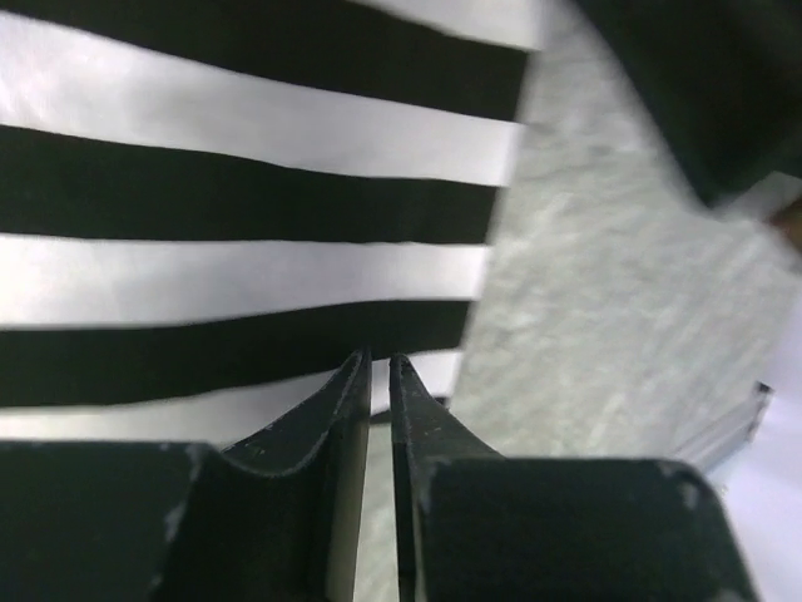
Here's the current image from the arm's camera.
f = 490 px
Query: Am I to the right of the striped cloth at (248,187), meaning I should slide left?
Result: Yes
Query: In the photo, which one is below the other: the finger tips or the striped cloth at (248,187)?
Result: The finger tips
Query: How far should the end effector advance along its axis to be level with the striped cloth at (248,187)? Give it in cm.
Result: 2.0 cm
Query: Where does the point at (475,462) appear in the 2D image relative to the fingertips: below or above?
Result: Below
